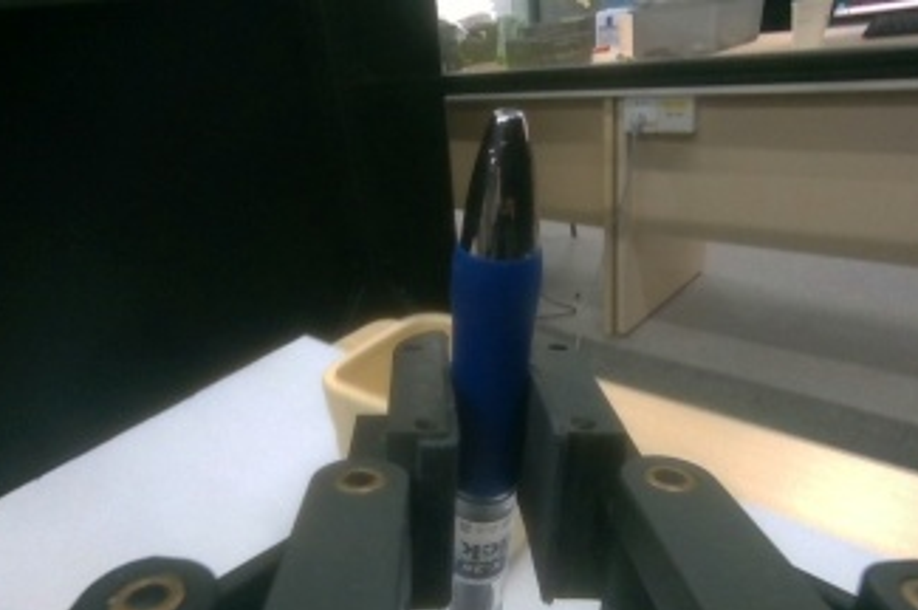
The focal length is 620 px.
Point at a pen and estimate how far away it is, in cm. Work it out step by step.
Location: (495, 255)
Edges: (454, 393), (528, 395)
Span in the image = sqrt((528 - 454)^2 + (395 - 393)^2) = 74 px
True span ≈ 1.0 cm
Depth = focal length * true span / span in the image = 620 * 1.0 / 74 = 8.4 cm
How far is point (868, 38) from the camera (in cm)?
130.0
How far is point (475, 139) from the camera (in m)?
1.943
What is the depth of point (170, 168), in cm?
105.7
